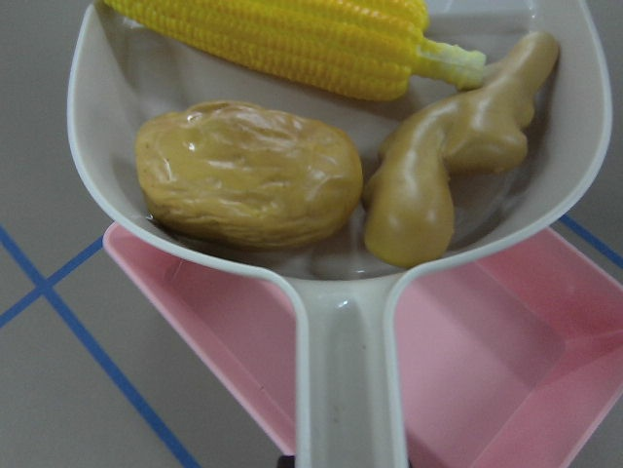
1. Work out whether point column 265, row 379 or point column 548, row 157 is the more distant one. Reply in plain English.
Point column 265, row 379, it's more distant.
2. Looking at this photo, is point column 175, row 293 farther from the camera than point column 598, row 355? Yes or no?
Yes.
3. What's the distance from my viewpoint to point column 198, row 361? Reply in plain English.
Somewhere near 39.0 cm.
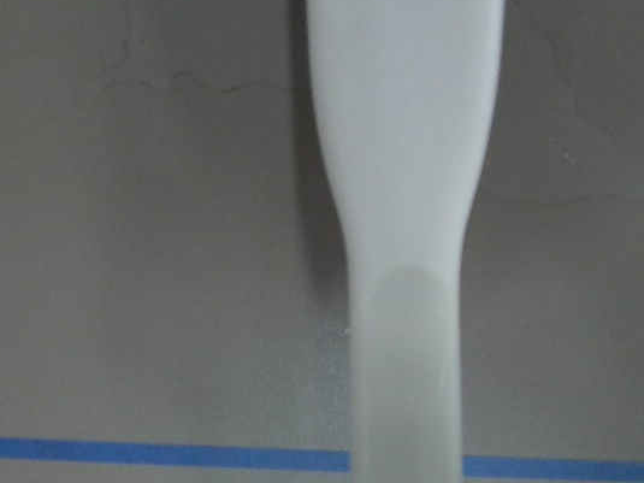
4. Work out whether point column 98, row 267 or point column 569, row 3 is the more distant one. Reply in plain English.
Point column 98, row 267, it's more distant.
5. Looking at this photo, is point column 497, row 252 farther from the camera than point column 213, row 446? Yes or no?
No.
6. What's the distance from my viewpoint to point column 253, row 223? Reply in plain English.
Somewhere near 19.2 cm.
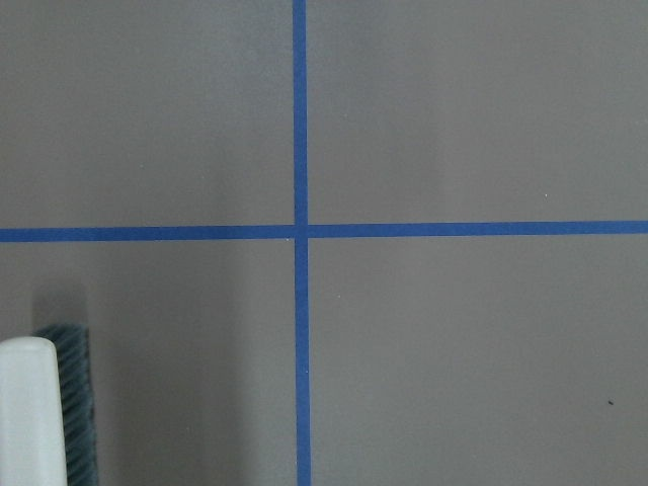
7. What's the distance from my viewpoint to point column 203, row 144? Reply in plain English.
Somewhere near 34.0 cm.
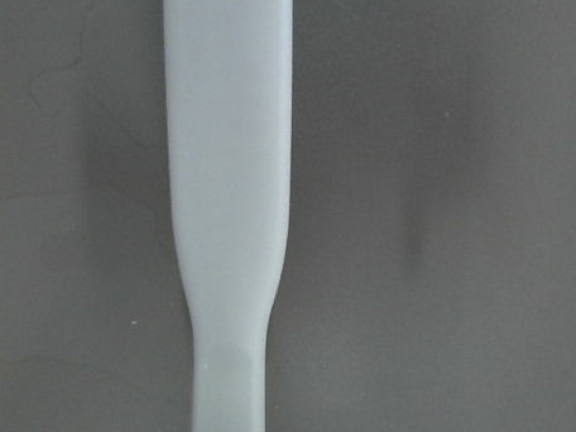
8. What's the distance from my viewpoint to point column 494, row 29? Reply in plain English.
Somewhere near 23.1 cm.
